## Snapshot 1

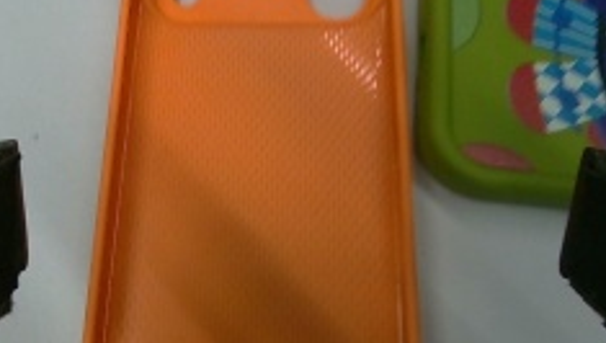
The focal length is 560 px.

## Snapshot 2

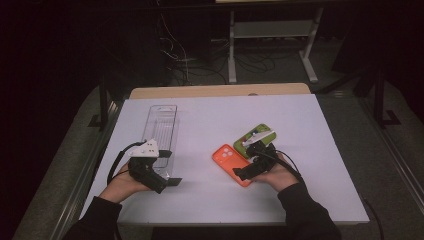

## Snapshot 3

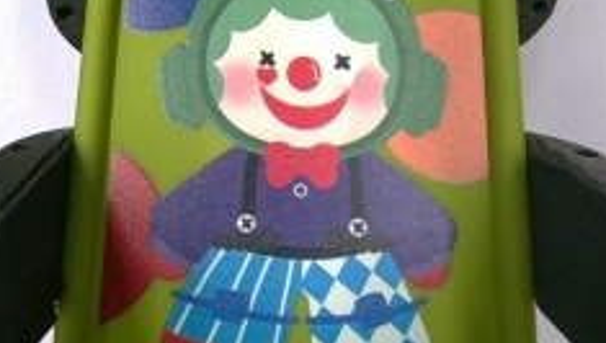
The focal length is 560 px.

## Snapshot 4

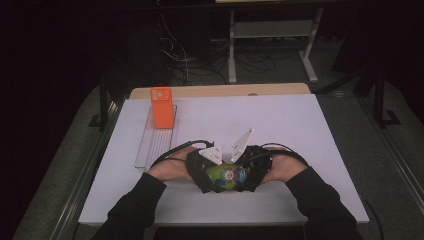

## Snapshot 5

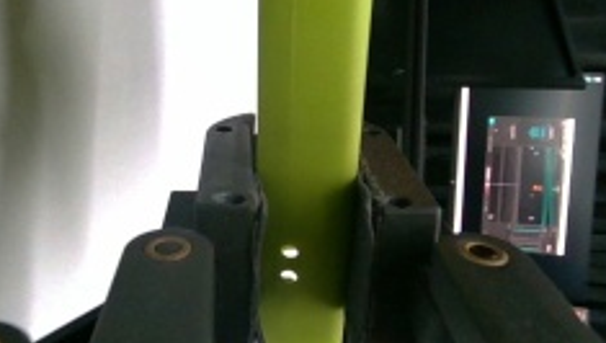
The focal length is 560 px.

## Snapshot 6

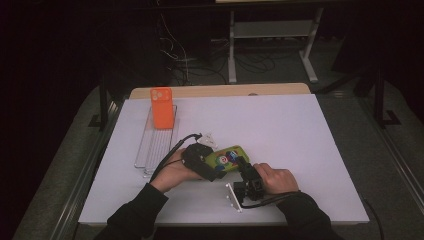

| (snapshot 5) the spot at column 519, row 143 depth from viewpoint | 56.9 in |
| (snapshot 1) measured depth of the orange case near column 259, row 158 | 5.8 in |
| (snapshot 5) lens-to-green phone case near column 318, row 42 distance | 3.0 in |
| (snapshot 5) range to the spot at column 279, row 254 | 3.5 in |
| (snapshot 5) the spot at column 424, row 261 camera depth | 3.1 in |
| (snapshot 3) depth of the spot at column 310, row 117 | 3.5 in |
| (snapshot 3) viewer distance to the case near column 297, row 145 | 3.4 in |
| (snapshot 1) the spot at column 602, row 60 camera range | 5.9 in |
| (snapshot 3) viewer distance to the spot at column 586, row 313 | 3.1 in |
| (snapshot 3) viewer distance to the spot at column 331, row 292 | 3.4 in |
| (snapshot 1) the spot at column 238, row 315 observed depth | 5.5 in |
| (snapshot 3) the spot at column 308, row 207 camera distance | 3.4 in |
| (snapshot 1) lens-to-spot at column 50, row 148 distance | 5.9 in |
